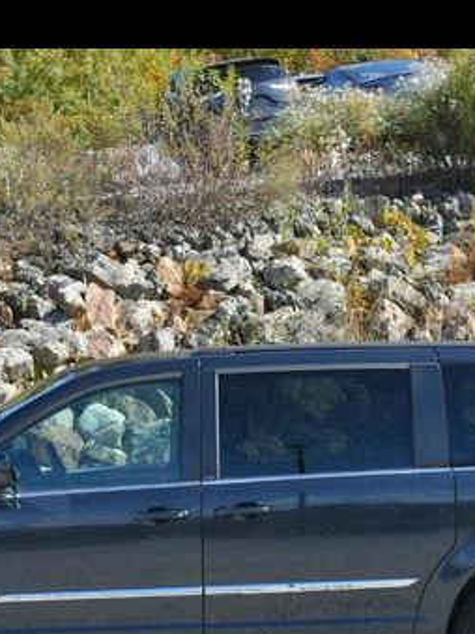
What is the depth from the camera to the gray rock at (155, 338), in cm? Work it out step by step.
Edge pixels: (138, 342), (176, 342)
Real span parallel to the image plane: about 31.4 cm
Apparent span = 176 - 138 = 38 px
Focal length: about 2040 px
Distance = focal length * real span / apparent span = 2040 * 31.4 / 38 = 1685.7 cm
